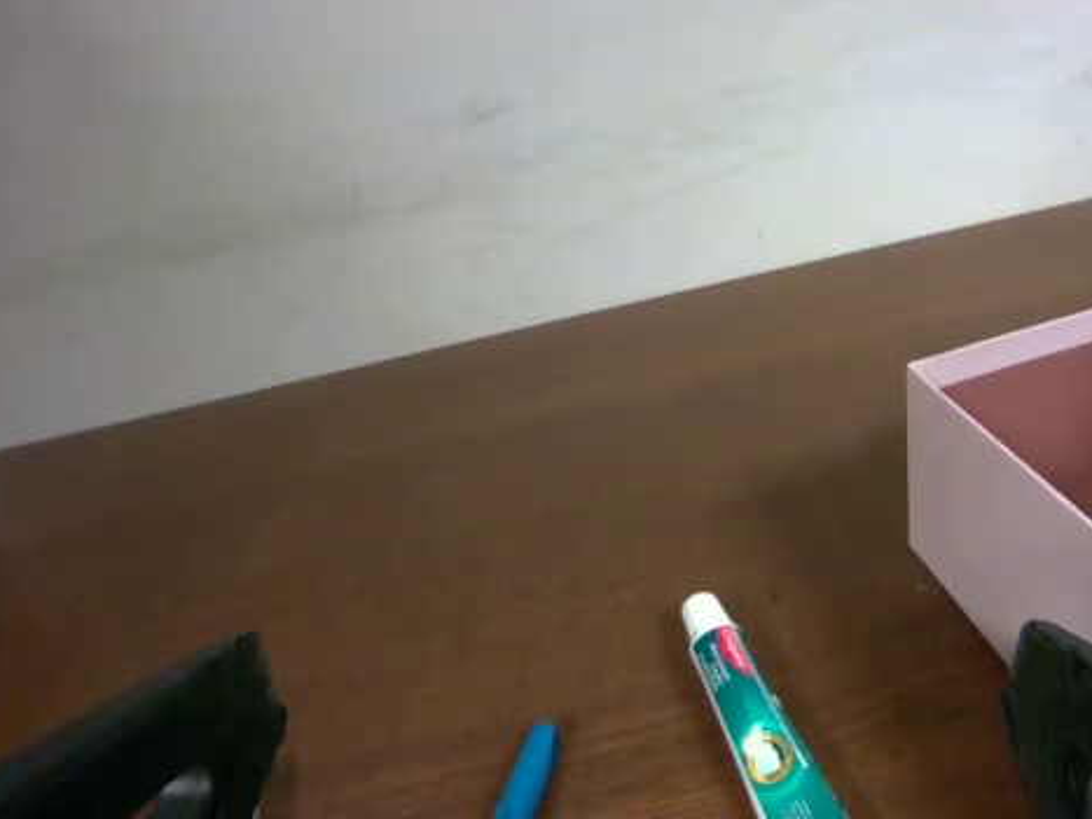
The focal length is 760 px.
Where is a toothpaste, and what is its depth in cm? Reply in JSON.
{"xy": [751, 726], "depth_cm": 25.1}
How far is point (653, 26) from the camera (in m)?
0.516
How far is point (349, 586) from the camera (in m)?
0.383
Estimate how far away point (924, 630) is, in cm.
29.5
